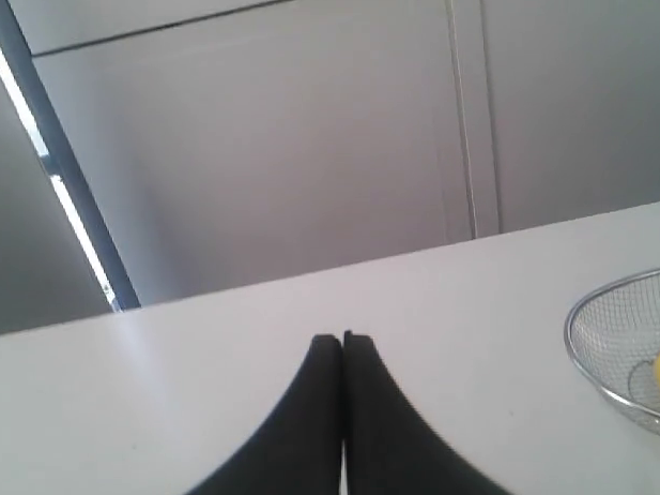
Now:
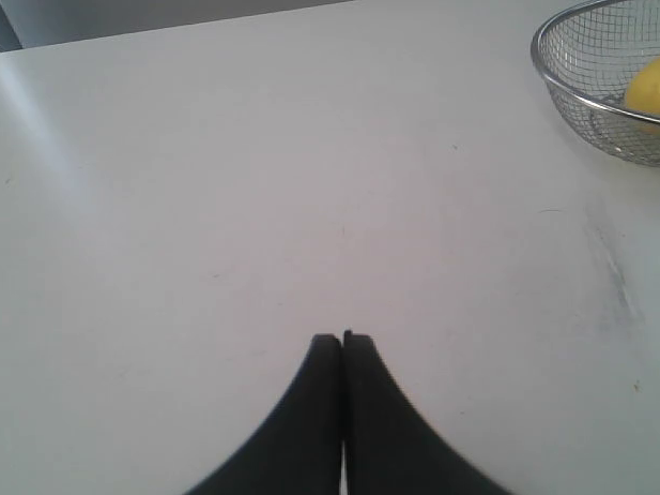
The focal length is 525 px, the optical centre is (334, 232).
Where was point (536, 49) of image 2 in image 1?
[567, 337]
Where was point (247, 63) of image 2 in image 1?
[323, 320]
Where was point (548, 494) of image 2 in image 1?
out of view
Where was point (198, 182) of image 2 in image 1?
hidden
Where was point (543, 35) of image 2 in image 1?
[572, 322]
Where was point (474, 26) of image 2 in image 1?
[514, 279]
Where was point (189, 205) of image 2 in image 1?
hidden
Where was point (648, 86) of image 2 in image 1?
out of view
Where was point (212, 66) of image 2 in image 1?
[294, 324]
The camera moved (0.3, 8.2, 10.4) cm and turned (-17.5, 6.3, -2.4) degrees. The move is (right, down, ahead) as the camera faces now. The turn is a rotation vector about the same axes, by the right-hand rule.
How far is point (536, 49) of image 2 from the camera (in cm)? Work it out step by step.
Same point in image 1: (567, 337)
Lens distortion: small
With the camera's turn undone = (567, 337) rotated by (17.5, -6.3, 2.4) degrees = (497, 182)
Disparity in y = 182 - 49 = 133 px
Pixels from centre = 182 - 232 = -50 px
Depth = (focal length * move down - pixels from centre * move ahead) / disparity = (525 * 8.2 - (-50) * 10.4) / 133 = (4305 - (-520)) / 133 = 4825 / 133 = 36.3 cm
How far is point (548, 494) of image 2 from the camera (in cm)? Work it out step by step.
Same point in image 1: out of view, so can't triangulate
Estimated depth ~ 21.0 cm
